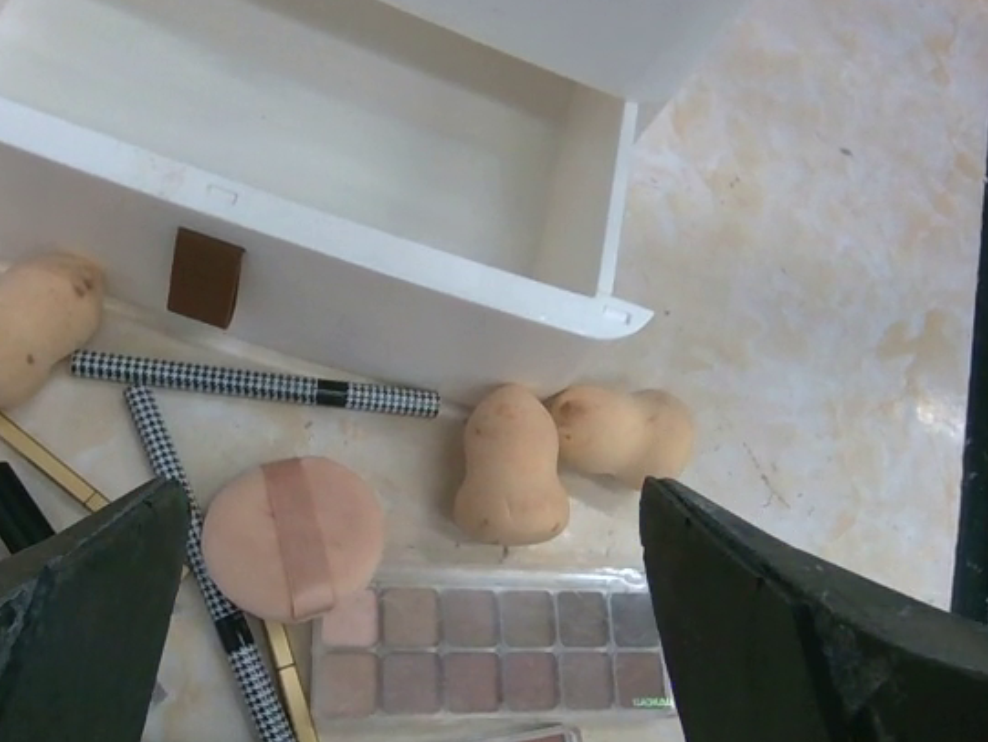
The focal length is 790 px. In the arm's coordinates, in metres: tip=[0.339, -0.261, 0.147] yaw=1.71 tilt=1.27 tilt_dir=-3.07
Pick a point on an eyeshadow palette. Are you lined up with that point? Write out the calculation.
Eyeshadow palette: pixel (530, 642)
Going straight down, the gripper lands at: (341, 589)
Error right in the picture ≈ 0.071 m
Error up in the picture ≈ -0.012 m
Picture right, in the arm's axes = (cos(yaw), sin(yaw)) = (cos(1.71), sin(1.71)) = (-0.139, 0.990)
Picture up, in the arm's axes = (-sin(yaw), cos(yaw)) = (-0.990, -0.139)
Move = error right * picture right + error up * picture up = 0.071 * (-0.139, 0.990) + (-0.012) * (-0.990, -0.139) = (0.002, 0.072) m
New position = tip + move = (0.339, -0.261) + (0.002, 0.072) = (0.341, -0.189) m
Length of the move = sqrt(0.002^2 + 0.072^2) = 0.072 m
Lined up (within 0.02 m)? 0.072 >= 0.02, so no
